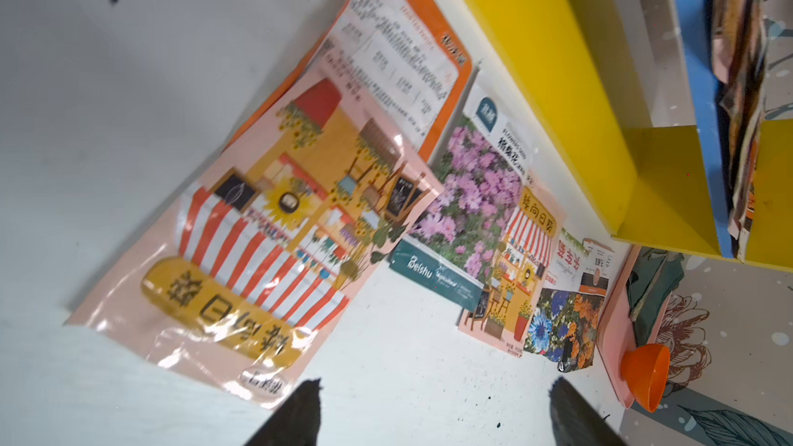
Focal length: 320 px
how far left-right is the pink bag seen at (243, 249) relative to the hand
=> 103 millimetres to the left
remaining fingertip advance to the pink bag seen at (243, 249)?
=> About 81 millimetres
